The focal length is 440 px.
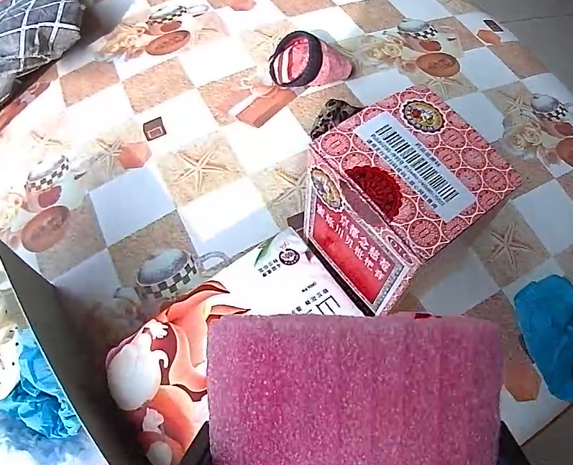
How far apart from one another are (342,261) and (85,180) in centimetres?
26.0

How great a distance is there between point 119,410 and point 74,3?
435 mm

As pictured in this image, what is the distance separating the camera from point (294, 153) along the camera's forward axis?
38.4 centimetres

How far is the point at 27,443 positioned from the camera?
23.6 centimetres

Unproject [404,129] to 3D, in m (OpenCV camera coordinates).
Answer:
(0.055, -0.051, 0.204)

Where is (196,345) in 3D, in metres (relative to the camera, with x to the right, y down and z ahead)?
(-0.052, 0.062, 0.243)

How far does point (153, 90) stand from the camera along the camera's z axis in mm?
428

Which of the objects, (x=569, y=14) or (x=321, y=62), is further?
(x=569, y=14)

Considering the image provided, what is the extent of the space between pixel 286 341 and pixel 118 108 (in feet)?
1.302

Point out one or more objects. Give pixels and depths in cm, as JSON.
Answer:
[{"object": "sponge", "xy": [354, 410], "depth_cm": 9.0}]

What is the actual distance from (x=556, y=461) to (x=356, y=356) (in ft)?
3.170

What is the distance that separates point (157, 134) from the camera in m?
0.398

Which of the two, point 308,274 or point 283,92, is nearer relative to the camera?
point 308,274

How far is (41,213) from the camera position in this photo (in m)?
0.365

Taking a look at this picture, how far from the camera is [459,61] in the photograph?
17.75 inches

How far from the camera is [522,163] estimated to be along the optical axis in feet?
1.259

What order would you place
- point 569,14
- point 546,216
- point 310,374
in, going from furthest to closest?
1. point 569,14
2. point 546,216
3. point 310,374

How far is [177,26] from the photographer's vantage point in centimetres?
47.7
